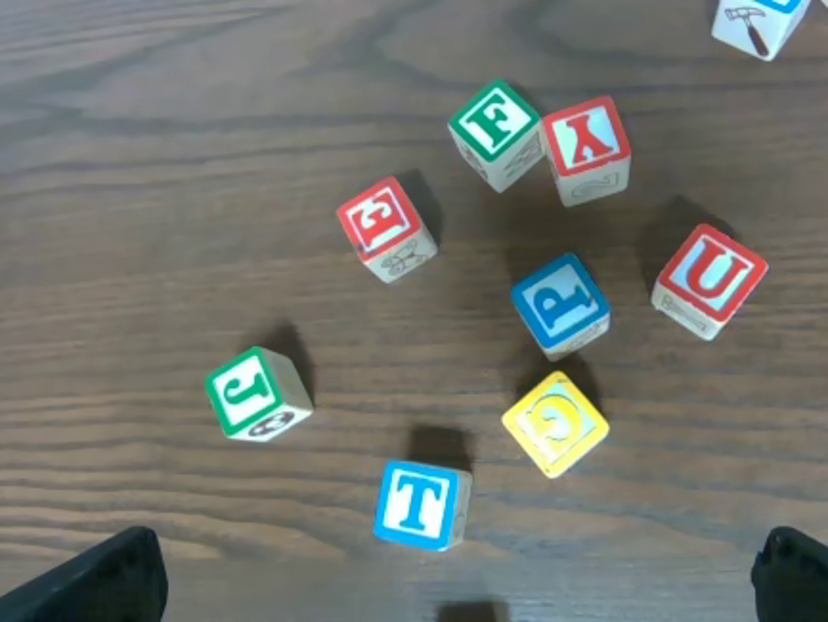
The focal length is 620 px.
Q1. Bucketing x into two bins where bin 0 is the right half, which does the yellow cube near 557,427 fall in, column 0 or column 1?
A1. Column 0.

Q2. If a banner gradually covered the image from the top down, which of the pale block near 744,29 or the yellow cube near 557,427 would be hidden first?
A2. The pale block.

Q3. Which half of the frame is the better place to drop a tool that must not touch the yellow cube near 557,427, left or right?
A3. Left.

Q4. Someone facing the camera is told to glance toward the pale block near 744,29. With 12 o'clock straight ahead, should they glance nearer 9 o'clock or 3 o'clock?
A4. 9 o'clock.

